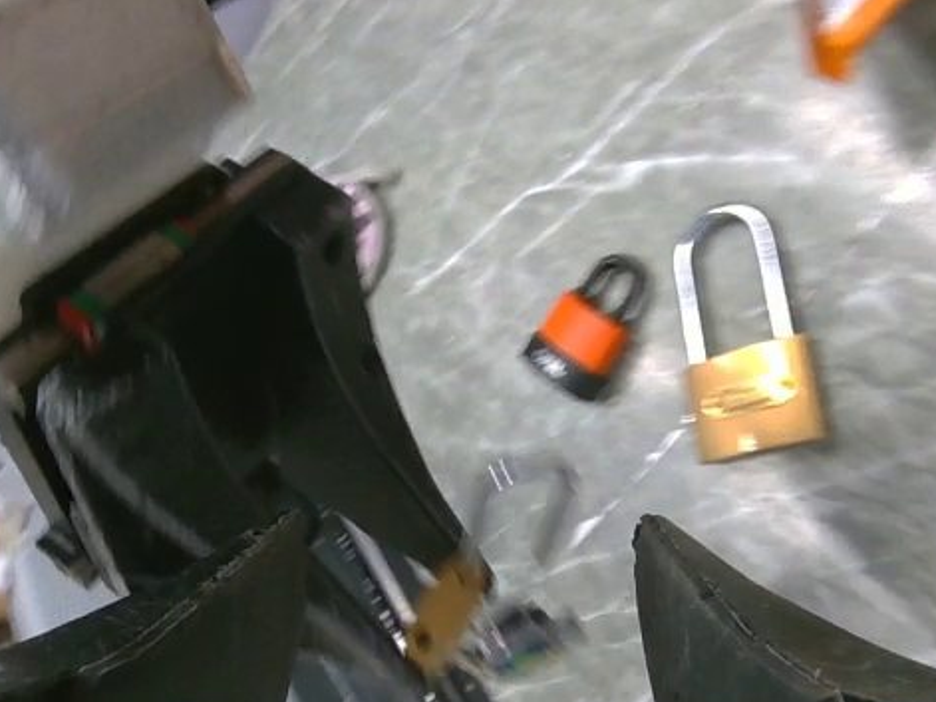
- the orange padlock @ [577, 347] major axis length: 7.2 cm
- camera-to-brass padlock @ [754, 392] distance: 33.2 cm
- required jaw opening for the orange padlock @ [577, 347]: 4.1 cm
- camera range to the orange padlock @ [577, 347]: 38.8 cm
- the brass padlock @ [754, 392] physical width: 4.9 cm
